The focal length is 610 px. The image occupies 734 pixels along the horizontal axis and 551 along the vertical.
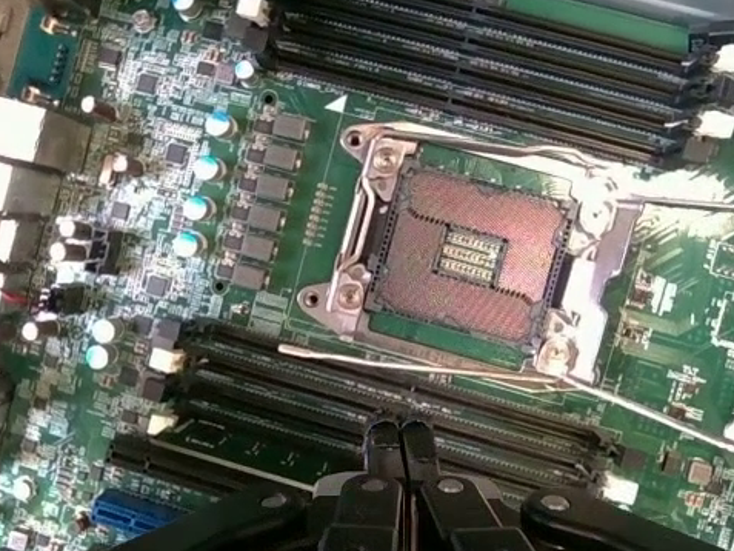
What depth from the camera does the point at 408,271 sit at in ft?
0.662

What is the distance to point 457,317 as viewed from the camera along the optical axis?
0.661 feet

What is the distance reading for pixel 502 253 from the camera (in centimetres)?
20.0

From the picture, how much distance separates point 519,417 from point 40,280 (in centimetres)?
17.2

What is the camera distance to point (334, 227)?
0.205m

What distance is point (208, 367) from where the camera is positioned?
0.666 feet

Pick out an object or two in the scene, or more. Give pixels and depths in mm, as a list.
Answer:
- CPU socket (473,259): 202 mm

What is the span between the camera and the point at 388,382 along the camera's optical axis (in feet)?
0.660

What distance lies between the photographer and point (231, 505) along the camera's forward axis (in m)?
0.100

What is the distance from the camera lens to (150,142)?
20.8 centimetres

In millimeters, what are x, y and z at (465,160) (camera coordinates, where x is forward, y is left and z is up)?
(202, -33, 38)

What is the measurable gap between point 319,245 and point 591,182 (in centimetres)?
9.2

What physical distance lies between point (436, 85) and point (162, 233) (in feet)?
0.348

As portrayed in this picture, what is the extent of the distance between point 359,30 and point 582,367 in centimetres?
13.1

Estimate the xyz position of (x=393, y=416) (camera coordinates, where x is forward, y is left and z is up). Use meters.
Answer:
(0.202, -0.009, -0.047)

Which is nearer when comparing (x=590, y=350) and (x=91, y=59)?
(x=590, y=350)
